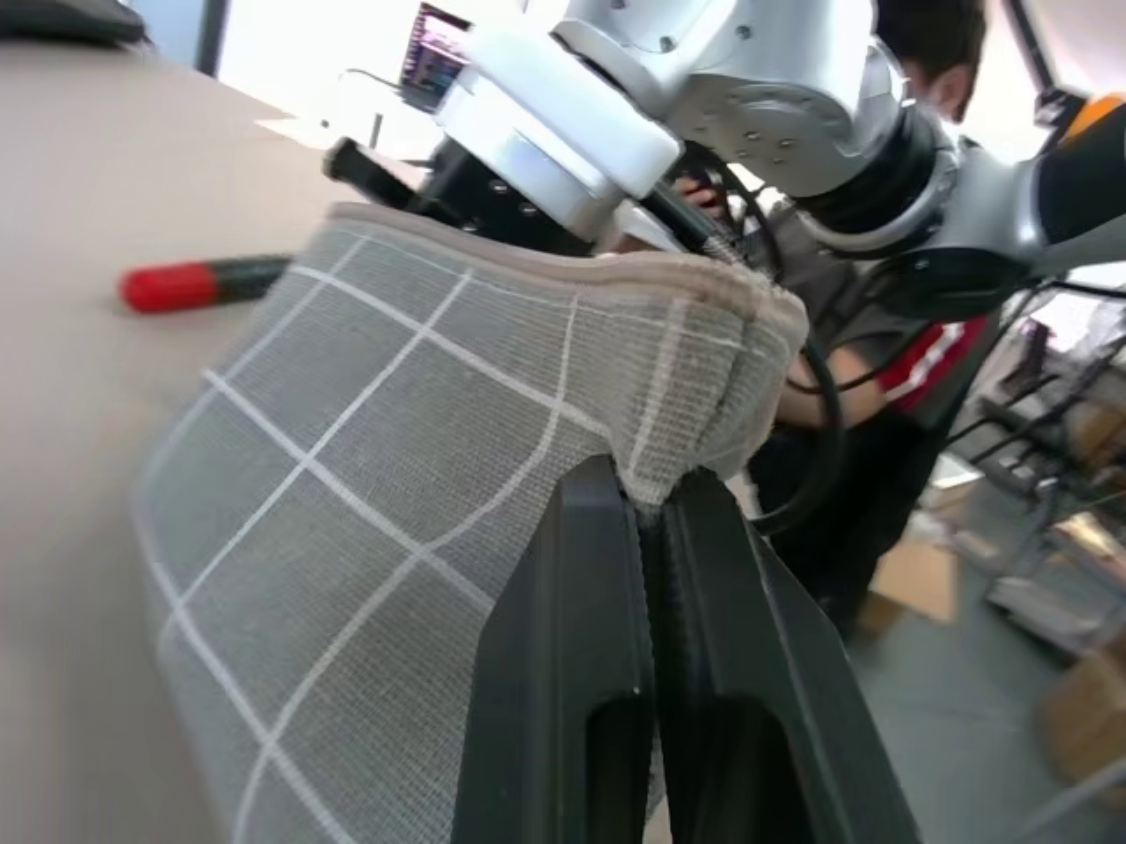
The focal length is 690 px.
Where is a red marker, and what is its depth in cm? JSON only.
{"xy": [204, 282], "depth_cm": 29.5}
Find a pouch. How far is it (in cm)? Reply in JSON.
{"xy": [442, 459], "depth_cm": 12.6}
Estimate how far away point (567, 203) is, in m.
0.172
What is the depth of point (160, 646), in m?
0.142
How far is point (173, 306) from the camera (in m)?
0.282
